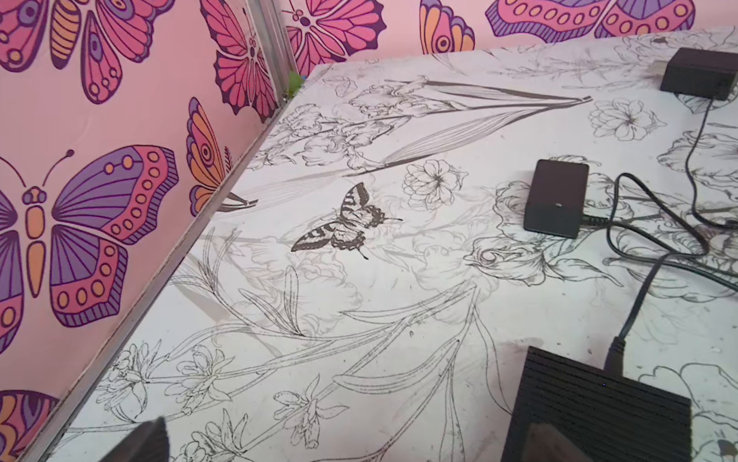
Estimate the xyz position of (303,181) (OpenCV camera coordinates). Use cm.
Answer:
(-6.5, -4.6, 39.0)

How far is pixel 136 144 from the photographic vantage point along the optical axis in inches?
15.00

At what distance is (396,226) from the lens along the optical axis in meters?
0.33

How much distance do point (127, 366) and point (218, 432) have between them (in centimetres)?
9.5

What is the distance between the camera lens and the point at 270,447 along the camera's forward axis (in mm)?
224

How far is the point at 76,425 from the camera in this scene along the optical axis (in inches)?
9.92

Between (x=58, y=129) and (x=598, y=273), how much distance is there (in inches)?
16.12

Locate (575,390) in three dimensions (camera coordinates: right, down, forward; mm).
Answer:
(93, 67, 192)

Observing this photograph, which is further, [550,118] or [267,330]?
[550,118]

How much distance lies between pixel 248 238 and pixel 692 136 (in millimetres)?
371

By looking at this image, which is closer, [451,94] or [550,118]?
[550,118]

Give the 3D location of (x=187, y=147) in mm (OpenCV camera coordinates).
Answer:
(-209, -90, 446)

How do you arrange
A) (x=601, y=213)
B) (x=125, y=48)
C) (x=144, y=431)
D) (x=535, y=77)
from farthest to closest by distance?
(x=535, y=77)
(x=125, y=48)
(x=601, y=213)
(x=144, y=431)

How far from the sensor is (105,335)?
14.21 inches

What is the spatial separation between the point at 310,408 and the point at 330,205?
0.557ft

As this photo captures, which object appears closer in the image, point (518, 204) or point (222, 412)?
point (222, 412)

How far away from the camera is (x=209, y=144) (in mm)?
483

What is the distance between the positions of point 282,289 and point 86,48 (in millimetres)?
259

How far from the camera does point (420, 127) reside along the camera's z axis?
1.371ft

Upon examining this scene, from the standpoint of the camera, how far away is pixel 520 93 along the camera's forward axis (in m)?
0.43

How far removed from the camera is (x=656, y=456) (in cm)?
17.1

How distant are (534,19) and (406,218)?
335 mm

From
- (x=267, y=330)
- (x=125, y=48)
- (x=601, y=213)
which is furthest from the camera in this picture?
(x=125, y=48)
